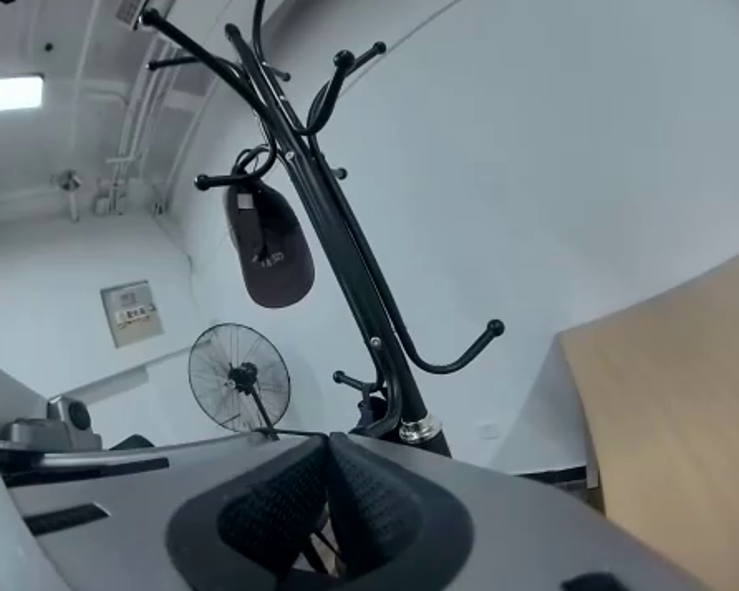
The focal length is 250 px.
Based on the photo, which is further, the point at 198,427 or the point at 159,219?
the point at 159,219

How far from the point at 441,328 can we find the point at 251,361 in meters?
1.51

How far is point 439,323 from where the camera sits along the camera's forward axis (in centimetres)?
114.6

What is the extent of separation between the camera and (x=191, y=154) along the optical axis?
5.590 feet

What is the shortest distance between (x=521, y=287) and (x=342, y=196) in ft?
3.04

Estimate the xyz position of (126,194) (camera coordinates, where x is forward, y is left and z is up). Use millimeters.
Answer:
(1602, 2196, 1001)

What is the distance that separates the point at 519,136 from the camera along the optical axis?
2.784 feet

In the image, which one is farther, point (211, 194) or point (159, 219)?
point (159, 219)

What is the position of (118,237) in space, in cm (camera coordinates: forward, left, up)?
(160.2, 226.9, 58.7)

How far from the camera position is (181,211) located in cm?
194.3

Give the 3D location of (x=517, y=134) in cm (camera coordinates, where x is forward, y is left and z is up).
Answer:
(84.9, -59.4, 62.3)

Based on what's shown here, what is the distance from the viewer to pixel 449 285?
1.10 meters

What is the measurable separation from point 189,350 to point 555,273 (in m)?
2.57

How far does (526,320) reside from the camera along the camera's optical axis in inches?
38.45

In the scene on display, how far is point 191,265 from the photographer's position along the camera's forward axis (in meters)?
2.05

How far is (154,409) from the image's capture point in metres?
1.46

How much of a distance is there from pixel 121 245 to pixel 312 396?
220.0 centimetres

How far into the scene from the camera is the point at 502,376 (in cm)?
105.4

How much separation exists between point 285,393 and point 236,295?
2.834ft

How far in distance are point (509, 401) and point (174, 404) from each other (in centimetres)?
236.8

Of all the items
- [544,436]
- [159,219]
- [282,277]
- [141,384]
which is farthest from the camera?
[159,219]

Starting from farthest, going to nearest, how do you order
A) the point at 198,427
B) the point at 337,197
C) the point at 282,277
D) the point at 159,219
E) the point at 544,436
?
the point at 159,219 → the point at 198,427 → the point at 544,436 → the point at 282,277 → the point at 337,197

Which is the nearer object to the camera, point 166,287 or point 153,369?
point 153,369
